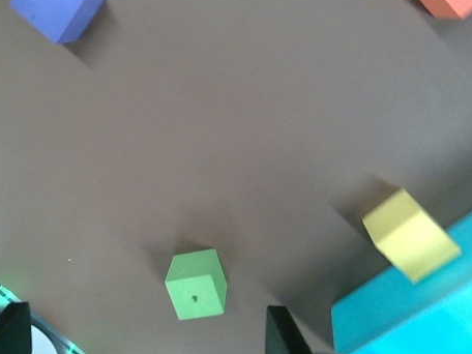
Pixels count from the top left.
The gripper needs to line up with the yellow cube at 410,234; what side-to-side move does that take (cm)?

right: 25.8 cm

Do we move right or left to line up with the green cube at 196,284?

right

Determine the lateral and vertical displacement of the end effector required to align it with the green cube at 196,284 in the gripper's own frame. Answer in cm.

right: 3.5 cm and down: 11.9 cm

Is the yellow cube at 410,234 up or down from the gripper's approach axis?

down

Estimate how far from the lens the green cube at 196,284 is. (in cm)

49.0 cm

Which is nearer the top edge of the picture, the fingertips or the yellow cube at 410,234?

the yellow cube at 410,234

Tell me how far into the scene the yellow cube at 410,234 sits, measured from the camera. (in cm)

42.0 cm

